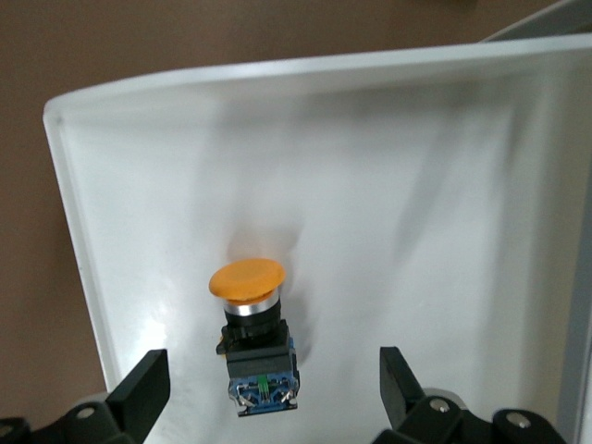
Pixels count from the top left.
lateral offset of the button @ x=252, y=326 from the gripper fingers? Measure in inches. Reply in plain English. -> The TCP must translate sideways to align with the button @ x=252, y=326, by 0.4 in left.
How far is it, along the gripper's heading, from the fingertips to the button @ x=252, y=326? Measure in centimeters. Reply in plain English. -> Counting only the direction the gripper points, the button @ x=252, y=326 is ahead of the jaw tips by 0.9 cm.
